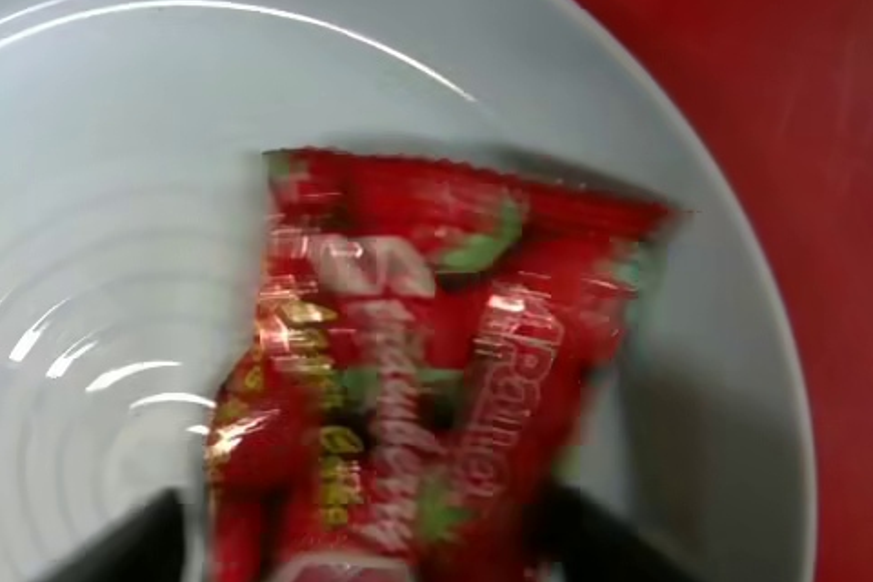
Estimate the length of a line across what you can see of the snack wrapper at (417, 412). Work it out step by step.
Actual span ≈ 5.2 cm
Edges: (231, 374), (564, 443)
Span in pixels = sqrt((564 - 231)^2 + (443 - 374)^2) = 340 px
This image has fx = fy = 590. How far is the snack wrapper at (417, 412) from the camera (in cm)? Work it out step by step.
Depth = focal length * actual span / span in pixels = 590 * 5.2 / 340 = 9.0 cm
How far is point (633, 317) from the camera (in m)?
0.090
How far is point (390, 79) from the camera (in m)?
0.092
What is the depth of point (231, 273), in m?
0.097
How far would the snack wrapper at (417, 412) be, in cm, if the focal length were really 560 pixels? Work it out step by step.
Depth = focal length * actual span / span in pixels = 560 * 5.2 / 340 = 8.6 cm
